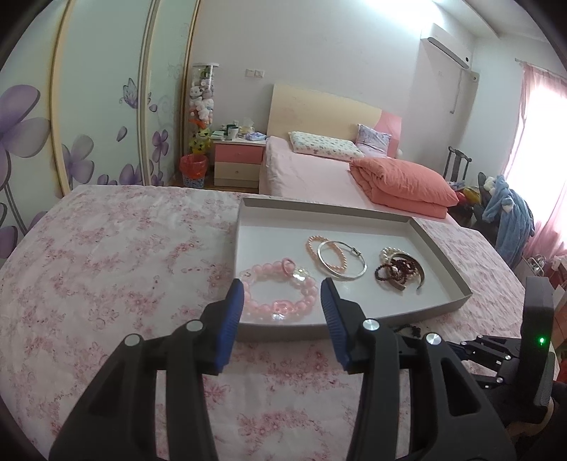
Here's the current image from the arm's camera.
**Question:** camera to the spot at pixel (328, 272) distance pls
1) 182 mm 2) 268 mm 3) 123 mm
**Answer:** 2) 268 mm

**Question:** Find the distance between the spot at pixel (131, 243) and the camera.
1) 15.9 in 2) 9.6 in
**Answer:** 2) 9.6 in

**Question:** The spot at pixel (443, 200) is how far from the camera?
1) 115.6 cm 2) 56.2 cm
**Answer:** 1) 115.6 cm

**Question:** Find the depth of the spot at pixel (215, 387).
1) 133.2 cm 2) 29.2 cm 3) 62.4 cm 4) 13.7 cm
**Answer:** 4) 13.7 cm

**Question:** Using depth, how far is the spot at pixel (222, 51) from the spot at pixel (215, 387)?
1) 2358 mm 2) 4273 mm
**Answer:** 1) 2358 mm

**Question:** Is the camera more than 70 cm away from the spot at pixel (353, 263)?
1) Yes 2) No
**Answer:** 2) No

